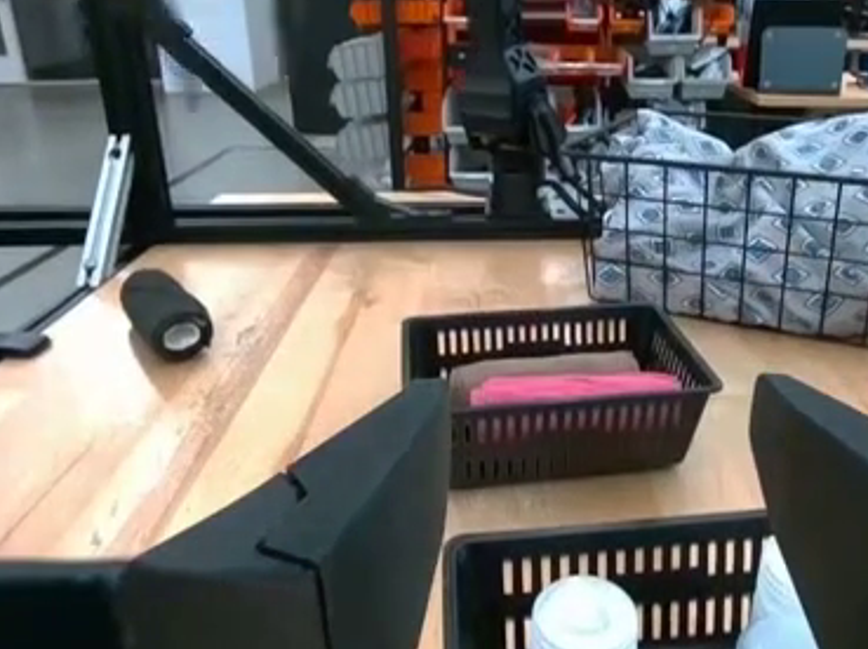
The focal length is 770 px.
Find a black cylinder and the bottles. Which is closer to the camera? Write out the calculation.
Black cylinder: at (165, 309), depth ≈ 51.8 cm
Bottles: at (582, 638), depth ≈ 22.0 cm
Comparison: 22.0 < 51.8
Closer to the camera: bottles
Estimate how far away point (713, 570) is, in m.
0.286
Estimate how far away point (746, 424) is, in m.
0.440
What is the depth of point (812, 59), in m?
2.328
